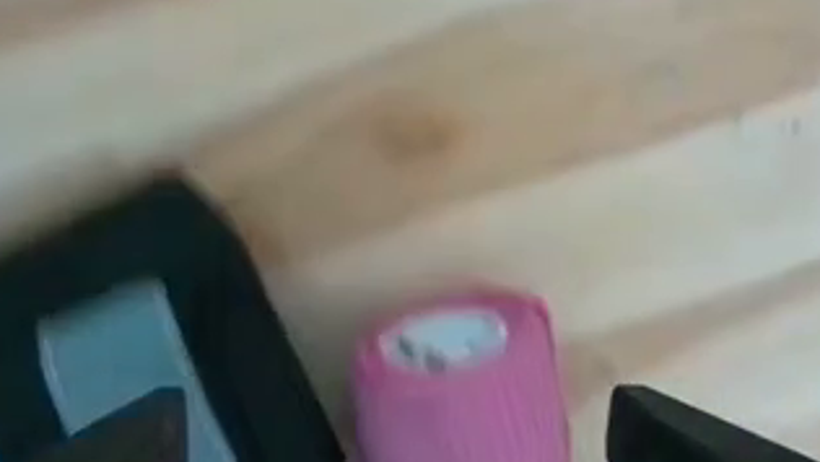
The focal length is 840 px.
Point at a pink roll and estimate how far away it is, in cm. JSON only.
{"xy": [468, 434], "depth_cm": 17.9}
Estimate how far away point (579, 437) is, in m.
0.232
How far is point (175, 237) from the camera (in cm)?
16.5
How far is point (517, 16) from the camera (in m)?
0.192
